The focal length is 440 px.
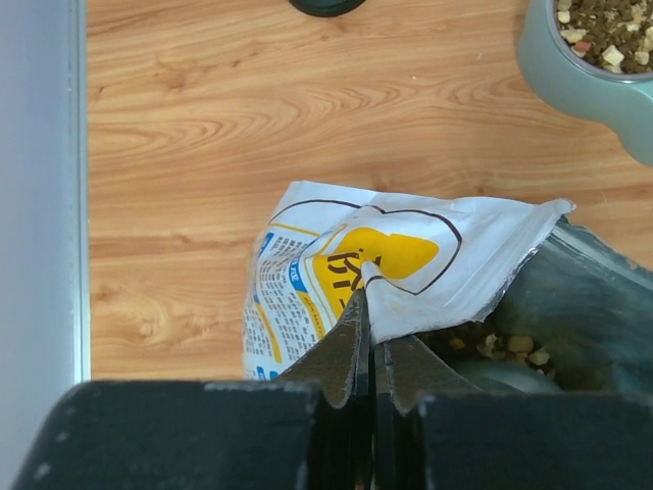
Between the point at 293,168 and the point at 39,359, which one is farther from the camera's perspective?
the point at 39,359

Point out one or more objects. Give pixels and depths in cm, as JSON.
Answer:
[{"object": "teal double bowl", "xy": [650, 113], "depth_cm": 32.1}]

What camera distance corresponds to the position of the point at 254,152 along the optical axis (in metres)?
0.459

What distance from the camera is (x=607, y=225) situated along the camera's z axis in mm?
364

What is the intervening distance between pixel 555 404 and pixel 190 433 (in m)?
0.028

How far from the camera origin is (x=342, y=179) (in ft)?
1.419

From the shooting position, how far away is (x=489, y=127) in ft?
1.306

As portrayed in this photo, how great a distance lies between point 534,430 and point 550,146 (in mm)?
411

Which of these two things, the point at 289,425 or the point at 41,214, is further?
the point at 41,214

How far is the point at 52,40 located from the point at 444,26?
435mm

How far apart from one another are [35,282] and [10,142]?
5.76 inches

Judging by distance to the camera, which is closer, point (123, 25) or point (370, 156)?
point (370, 156)

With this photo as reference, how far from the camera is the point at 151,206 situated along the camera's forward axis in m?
0.486

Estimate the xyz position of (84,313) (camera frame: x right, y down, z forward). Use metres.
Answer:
(-0.257, 0.074, 0.501)

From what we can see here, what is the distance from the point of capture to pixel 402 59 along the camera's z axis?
0.425 meters

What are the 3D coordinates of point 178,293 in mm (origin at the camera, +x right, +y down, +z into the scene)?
(-150, 50, 470)

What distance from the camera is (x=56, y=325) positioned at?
509 mm

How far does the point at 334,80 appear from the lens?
1.452ft
